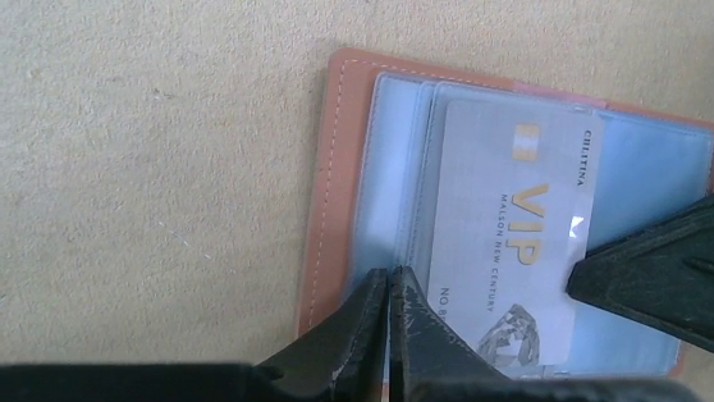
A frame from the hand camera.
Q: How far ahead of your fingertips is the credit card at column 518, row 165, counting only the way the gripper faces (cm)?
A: That'd be 3.0 cm.
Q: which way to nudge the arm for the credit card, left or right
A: Pretty sure it's right.
